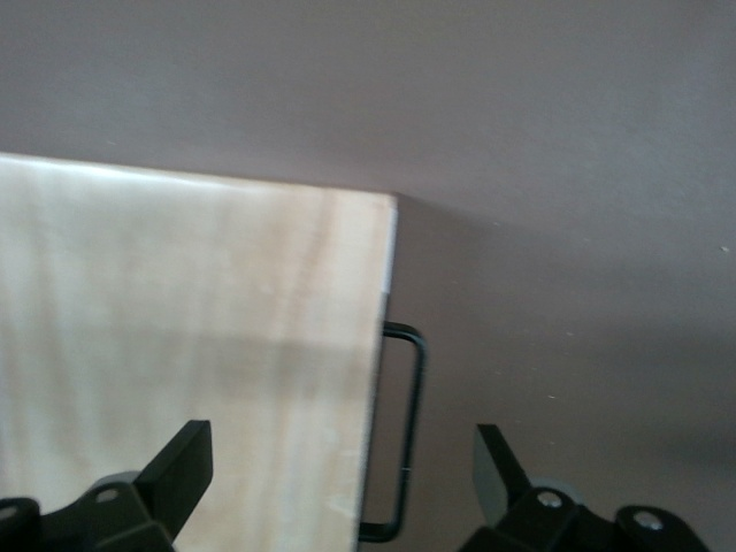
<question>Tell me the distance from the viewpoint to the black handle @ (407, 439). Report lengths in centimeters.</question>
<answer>48.1 centimeters</answer>
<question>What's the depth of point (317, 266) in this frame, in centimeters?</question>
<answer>23.4 centimeters</answer>
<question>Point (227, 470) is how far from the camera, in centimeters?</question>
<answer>26.1 centimeters</answer>
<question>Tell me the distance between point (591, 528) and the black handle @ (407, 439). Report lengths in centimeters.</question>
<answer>39.6 centimeters</answer>
